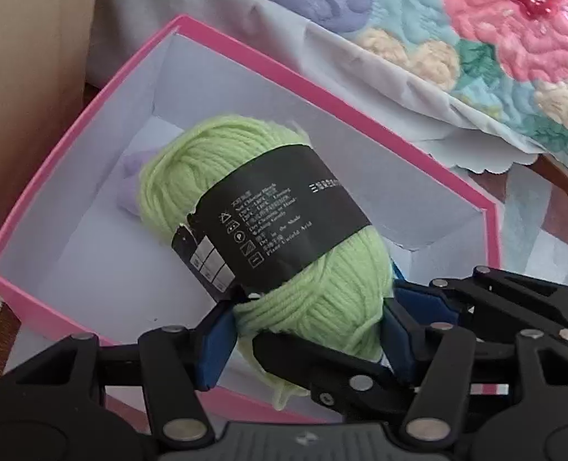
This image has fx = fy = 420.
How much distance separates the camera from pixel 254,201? 141 mm
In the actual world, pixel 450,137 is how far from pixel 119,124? 317 mm
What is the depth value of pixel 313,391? 124 mm
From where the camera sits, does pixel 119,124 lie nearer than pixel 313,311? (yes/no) no
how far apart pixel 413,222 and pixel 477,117 124 mm
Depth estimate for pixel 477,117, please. 356 mm
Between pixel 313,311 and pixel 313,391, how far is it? 28 mm
